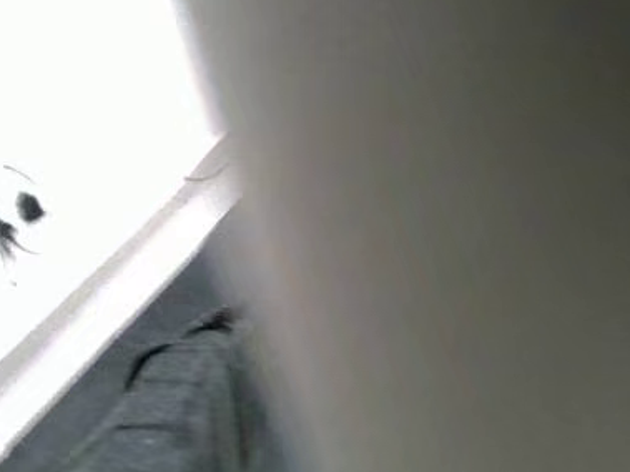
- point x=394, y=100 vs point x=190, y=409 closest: point x=394, y=100
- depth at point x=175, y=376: 73 mm
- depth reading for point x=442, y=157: 40 mm
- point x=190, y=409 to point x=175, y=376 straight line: 5 mm
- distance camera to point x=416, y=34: 37 mm
